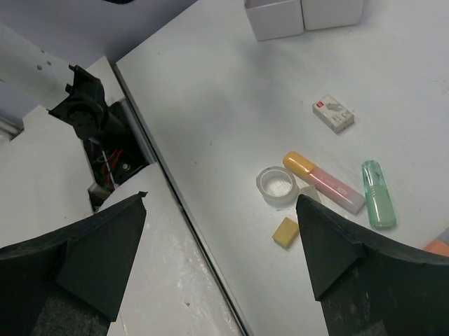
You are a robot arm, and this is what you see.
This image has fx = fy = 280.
Depth to the tan eraser at pixel (287, 231), please. [meters] Round it. Number only. Answer: 0.34
What does the tan eraser at pixel (287, 231) measure lengthwise (meters)? Round it. Number only. Answer: 0.03
